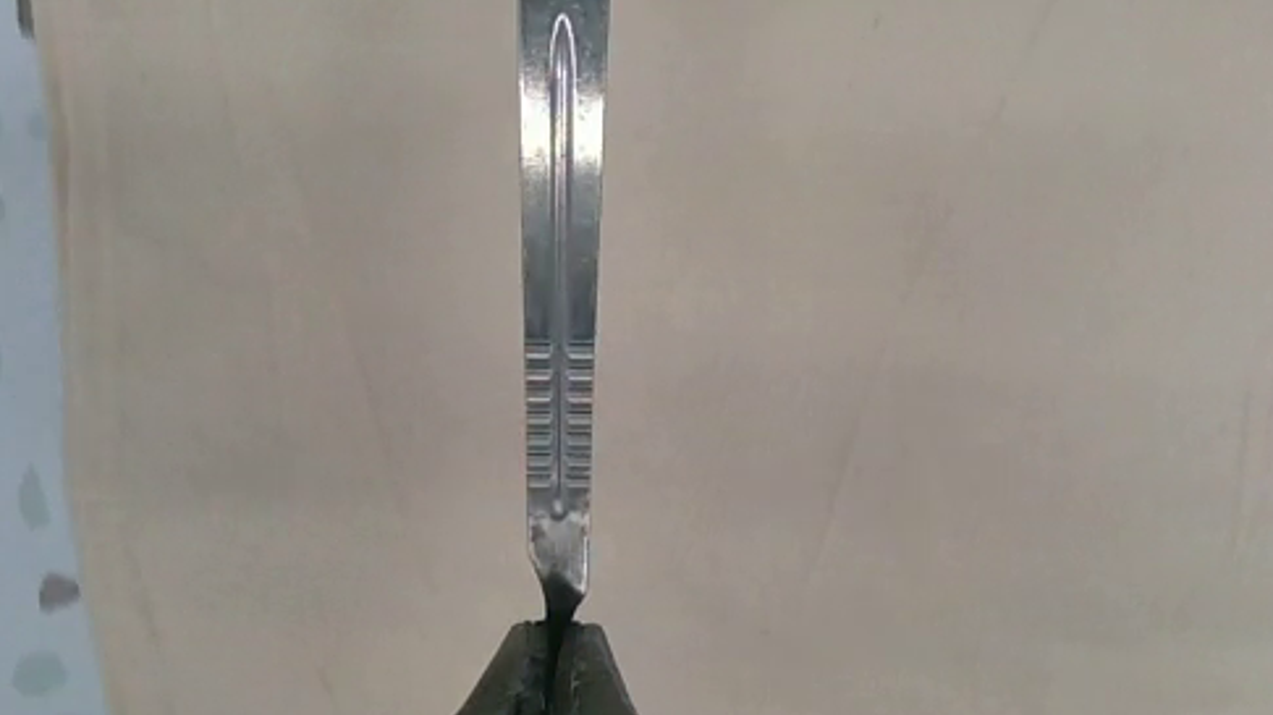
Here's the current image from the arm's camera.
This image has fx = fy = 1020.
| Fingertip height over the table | 9 centimeters. |
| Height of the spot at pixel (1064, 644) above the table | 0 centimeters. |
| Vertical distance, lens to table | 22 centimeters. |
